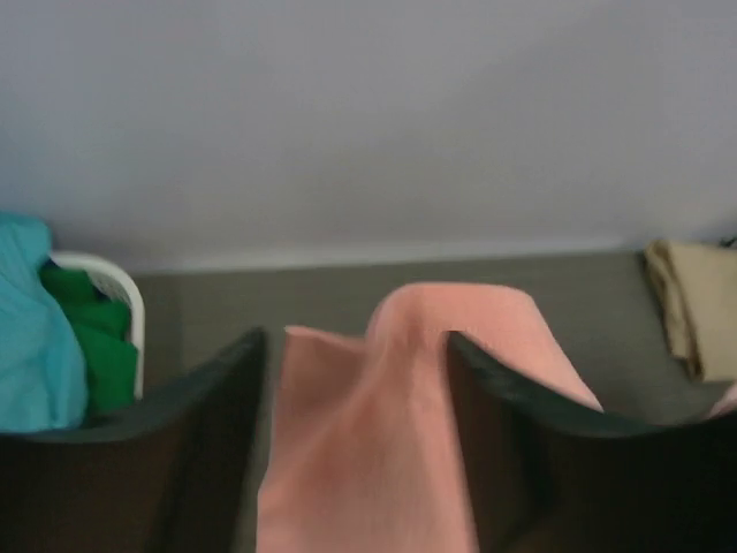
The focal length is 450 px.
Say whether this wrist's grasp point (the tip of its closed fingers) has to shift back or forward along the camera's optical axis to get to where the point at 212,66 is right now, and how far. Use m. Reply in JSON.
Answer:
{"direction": "forward", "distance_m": 0.200}

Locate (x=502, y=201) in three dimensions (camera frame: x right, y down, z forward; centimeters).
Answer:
(17.3, -10.1, 58.6)

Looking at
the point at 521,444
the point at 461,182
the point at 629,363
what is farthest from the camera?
the point at 629,363

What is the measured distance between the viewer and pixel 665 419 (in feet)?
2.048

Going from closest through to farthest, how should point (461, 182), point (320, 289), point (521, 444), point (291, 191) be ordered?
point (521, 444)
point (291, 191)
point (461, 182)
point (320, 289)

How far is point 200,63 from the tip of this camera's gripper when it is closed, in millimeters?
298

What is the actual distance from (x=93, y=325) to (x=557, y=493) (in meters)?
0.475

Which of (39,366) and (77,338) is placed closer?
(39,366)

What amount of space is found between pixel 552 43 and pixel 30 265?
0.516 meters

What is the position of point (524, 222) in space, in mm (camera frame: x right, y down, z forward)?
(221, -80, 644)

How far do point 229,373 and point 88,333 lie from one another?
0.397m

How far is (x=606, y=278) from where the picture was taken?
0.725m

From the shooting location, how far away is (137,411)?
0.260 ft

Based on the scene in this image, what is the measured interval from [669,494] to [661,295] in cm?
78.1

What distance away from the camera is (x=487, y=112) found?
445 millimetres

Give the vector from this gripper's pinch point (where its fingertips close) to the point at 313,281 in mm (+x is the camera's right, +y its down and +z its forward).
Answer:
(-71, -15, 458)

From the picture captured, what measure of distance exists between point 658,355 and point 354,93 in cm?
59.6

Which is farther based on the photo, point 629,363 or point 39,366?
point 629,363

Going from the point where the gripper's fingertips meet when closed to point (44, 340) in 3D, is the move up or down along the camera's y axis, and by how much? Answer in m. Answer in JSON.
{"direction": "down", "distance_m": 0.035}

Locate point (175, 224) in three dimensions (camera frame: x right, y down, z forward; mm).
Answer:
(-218, -62, 507)

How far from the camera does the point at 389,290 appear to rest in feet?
2.056

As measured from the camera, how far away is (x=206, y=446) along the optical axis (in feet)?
0.295

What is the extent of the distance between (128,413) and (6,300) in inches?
16.42

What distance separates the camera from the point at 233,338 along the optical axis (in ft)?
1.797

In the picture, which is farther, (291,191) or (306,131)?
(291,191)

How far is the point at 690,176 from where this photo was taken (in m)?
0.619

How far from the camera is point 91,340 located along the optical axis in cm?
42.1
